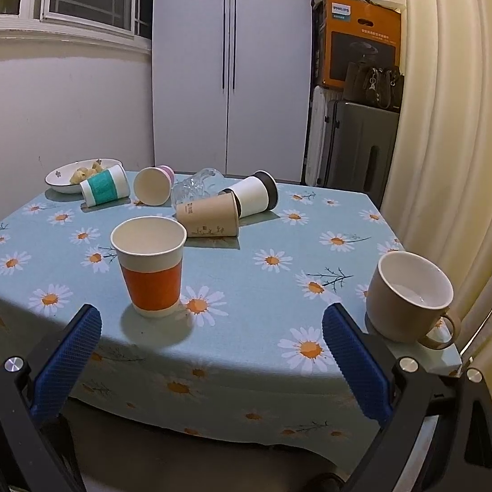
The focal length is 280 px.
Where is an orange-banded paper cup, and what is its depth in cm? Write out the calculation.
Pixel: (147, 244)
Edges: (140, 313), (150, 216)
Size in pixels = √((150 − 140)² + (313 − 216)²) = 98 px
Physical size ≈ 10.4 cm
Distance = focal length × physical size / size in pixels = 280 × 10.4 / 98 = 29.7 cm
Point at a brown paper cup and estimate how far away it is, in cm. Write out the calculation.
Pixel: (214, 216)
Edges: (204, 199), (210, 236)
Size in pixels = √((210 − 204)² + (236 − 199)²) = 37 px
Physical size ≈ 5.5 cm
Distance = focal length × physical size / size in pixels = 280 × 5.5 / 37 = 41.6 cm
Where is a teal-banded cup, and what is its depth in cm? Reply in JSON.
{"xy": [109, 185], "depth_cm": 51.2}
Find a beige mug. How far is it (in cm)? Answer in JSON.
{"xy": [423, 285], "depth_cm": 25.3}
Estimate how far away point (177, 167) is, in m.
1.866
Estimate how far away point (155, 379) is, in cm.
27.2
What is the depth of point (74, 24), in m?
0.802
